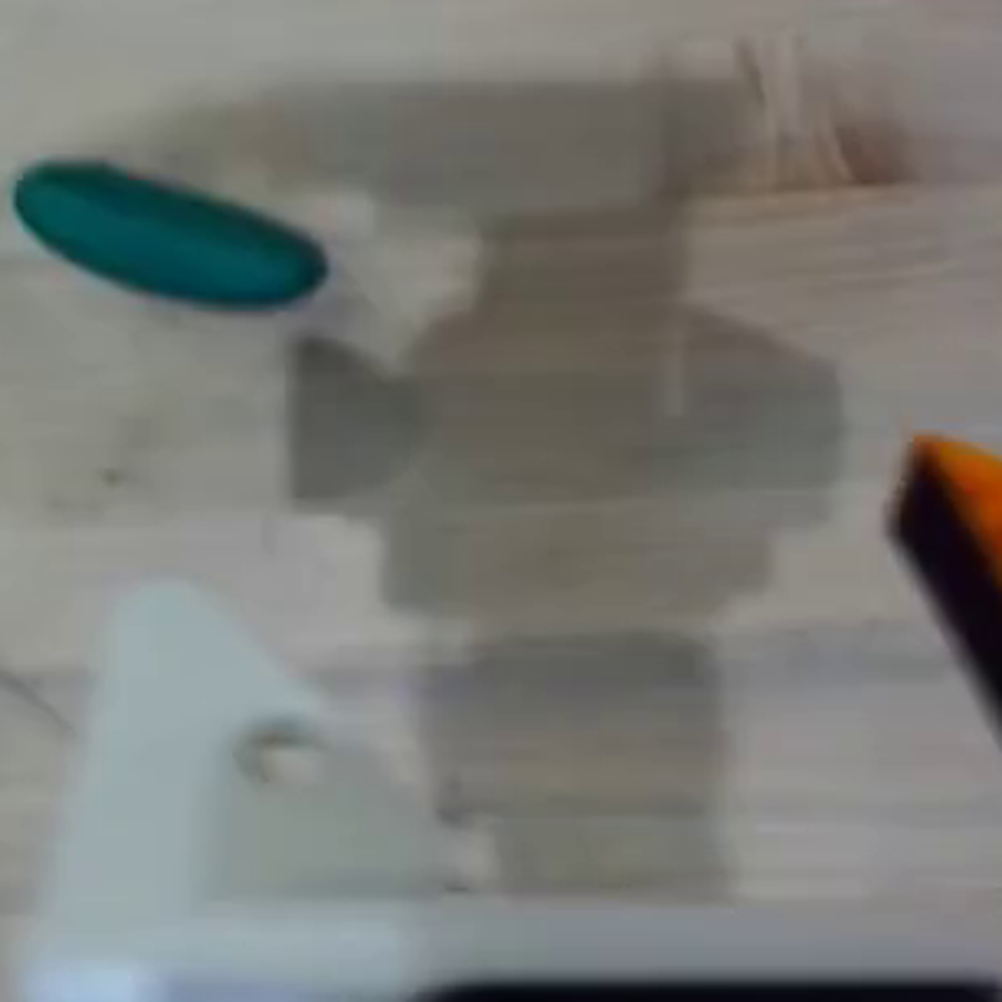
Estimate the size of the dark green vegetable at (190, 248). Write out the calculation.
Real size: about 9.4 cm
Edge pixels: (14, 190), (315, 290)
Size in the image = sqrt((315 - 14)^2 + (290 - 190)^2) = 317 px
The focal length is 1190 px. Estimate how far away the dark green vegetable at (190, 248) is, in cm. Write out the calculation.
Depth = focal length * real size / size in the image = 1190 * 9.4 / 317 = 35.3 cm
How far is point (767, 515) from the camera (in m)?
0.379
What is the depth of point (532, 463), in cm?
38.0
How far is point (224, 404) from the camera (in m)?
0.380
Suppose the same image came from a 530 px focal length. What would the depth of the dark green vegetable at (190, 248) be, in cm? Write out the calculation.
Depth = focal length * real size / size in the image = 530 * 9.4 / 317 = 15.7 cm
